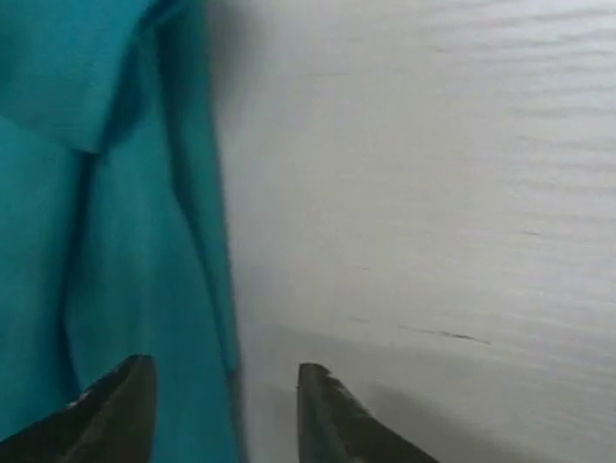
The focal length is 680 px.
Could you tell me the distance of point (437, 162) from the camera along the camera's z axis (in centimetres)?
16.9

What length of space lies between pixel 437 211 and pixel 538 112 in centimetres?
3.1

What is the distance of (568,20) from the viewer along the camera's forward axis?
15.3 cm

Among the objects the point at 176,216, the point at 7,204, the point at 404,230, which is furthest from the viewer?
the point at 7,204

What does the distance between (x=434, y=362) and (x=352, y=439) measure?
0.076 meters

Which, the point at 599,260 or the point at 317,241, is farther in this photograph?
the point at 317,241

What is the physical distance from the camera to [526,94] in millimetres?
158

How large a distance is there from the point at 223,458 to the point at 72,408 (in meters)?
0.098

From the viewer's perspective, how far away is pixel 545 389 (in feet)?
0.509

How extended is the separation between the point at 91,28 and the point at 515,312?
5.23 inches

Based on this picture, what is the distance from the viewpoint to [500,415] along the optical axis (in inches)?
6.30

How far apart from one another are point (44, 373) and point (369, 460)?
17.0cm

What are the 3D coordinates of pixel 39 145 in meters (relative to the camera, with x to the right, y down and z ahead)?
(-0.090, -0.029, 0.226)

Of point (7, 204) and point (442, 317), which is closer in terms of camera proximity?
point (442, 317)

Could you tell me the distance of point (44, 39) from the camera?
0.194 meters

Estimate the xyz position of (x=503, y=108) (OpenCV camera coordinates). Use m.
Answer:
(0.044, -0.027, 0.160)

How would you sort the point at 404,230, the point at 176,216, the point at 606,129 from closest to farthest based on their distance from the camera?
the point at 606,129 → the point at 404,230 → the point at 176,216

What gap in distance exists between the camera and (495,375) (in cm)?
16.1

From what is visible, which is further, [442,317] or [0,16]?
[0,16]

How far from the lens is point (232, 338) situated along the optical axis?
20.0 centimetres

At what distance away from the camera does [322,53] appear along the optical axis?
186 millimetres

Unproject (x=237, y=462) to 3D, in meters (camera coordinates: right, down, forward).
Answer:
(-0.021, 0.069, 0.199)

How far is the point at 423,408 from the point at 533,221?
52 millimetres
